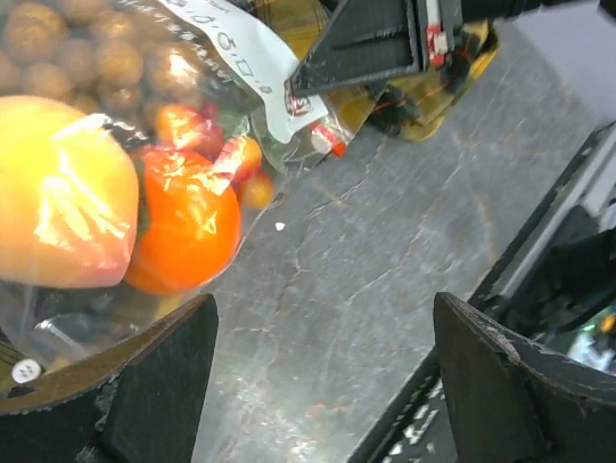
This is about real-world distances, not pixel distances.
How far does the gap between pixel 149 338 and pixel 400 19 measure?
22.3 centimetres

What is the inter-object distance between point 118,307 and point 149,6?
6.32 inches

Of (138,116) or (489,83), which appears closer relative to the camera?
(138,116)

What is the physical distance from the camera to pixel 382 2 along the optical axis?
0.25 metres

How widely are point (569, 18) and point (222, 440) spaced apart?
2.013 feet

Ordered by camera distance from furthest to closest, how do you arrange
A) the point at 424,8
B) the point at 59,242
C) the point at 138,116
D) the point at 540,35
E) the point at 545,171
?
the point at 540,35, the point at 545,171, the point at 424,8, the point at 138,116, the point at 59,242

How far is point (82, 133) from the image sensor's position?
0.605ft

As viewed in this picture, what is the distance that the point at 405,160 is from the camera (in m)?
0.41

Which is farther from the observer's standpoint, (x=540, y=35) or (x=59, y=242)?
(x=540, y=35)

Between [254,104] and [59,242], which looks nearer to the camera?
[59,242]

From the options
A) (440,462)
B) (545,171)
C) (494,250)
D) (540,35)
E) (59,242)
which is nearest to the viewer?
(59,242)

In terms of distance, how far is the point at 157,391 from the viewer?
3.85 inches

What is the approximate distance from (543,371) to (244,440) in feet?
0.75

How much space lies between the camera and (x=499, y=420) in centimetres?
8.9

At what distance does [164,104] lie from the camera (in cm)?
22.5

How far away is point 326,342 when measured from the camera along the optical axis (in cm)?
31.2

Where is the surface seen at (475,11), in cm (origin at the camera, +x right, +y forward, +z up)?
(9.4, 24.8, 12.4)

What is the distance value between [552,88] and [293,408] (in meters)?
0.51

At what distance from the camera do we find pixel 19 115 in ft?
0.59

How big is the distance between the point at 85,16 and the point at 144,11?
0.03 m

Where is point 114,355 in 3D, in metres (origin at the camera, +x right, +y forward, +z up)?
(-0.042, 0.096, -0.027)

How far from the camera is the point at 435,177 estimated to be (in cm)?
41.3

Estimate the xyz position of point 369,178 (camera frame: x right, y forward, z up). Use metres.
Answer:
(0.053, 0.382, 0.045)
